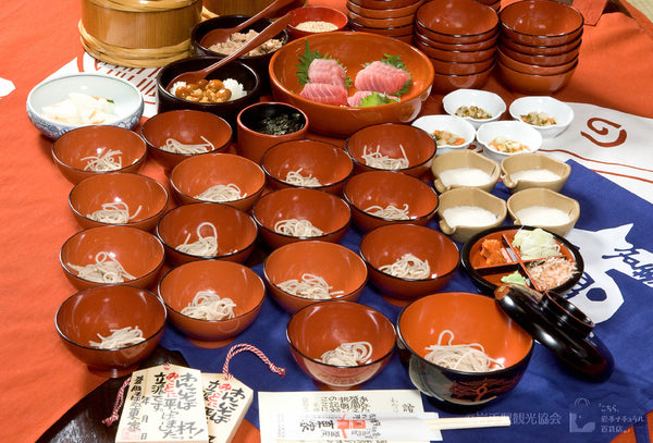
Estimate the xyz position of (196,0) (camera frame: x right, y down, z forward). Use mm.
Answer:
(-492, -836, 2625)

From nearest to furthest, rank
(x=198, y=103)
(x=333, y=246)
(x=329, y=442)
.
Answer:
1. (x=329, y=442)
2. (x=333, y=246)
3. (x=198, y=103)

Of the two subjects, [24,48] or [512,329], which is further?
[24,48]

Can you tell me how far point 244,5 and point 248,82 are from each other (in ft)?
2.09

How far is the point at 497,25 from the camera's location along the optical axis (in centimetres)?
259

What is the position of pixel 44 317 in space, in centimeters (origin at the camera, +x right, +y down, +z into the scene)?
(-67, 23, 164)

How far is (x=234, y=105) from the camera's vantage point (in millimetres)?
2236

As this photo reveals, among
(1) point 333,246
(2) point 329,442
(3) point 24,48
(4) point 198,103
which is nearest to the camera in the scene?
(2) point 329,442

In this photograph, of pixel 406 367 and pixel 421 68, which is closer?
pixel 406 367

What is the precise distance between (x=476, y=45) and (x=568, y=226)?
2.86ft

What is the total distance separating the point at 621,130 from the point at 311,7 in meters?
1.31

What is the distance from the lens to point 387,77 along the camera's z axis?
2432 millimetres

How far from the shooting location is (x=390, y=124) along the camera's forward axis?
88.9 inches

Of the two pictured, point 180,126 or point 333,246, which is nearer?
point 333,246

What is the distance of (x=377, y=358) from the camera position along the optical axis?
60.7 inches

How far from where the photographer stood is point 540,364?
1621 mm

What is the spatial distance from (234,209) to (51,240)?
500 mm

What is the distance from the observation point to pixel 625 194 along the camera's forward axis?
217 cm

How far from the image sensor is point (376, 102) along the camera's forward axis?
2318mm

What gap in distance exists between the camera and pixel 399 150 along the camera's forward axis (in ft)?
7.48

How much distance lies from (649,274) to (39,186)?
5.75 feet

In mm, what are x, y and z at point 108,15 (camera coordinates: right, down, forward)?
(-784, -739, 2494)

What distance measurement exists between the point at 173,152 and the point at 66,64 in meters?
0.82
